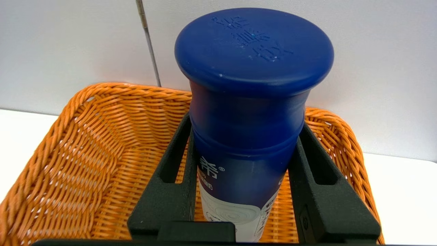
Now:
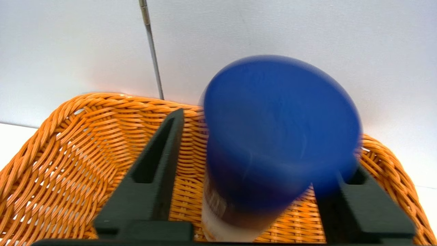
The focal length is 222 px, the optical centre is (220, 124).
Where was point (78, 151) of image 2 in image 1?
[92, 132]
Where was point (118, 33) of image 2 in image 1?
[121, 33]
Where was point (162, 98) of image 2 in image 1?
[160, 85]
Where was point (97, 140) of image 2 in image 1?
[107, 123]
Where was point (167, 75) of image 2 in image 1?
[163, 66]
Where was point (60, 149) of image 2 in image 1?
[78, 130]
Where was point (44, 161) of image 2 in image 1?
[67, 139]
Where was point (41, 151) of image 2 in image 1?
[65, 132]
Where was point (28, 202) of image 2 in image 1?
[59, 171]
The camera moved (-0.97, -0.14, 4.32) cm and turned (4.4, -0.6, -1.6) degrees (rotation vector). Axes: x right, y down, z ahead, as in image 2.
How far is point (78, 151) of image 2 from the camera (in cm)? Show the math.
In image 1: (92, 132)
Lens distortion: small
Corrected for the turn = (92, 132) rotated by (-4.4, 0.6, 1.6) degrees = (94, 145)
Disparity in x = 94 - 78 = 16 px
Pixels from centre = 94 - 220 = -126 px
Depth = (focal length * move right - pixels from centre * move ahead) / disparity = (222 * (-0.97) - (-126) * 4.32) / 16 = (-215.34 - (-544.32)) / 16 = 328.98 / 16 = 20.6 cm
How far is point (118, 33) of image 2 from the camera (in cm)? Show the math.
In image 1: (121, 33)
Lens distortion: small
Corrected for the turn = (121, 33) rotated by (-4.4, 0.6, 1.6) degrees = (129, 50)
Disparity in y = 50 - 33 = 17 px
Pixels from centre = 50 - 124 = -74 px
Depth = (focal length * move down - pixels from centre * move ahead) / disparity = (222 * (-0.14) - (-74) * 4.32) / 17 = (-31.08 - (-319.68)) / 17 = 288.6 / 17 = 17.0 cm
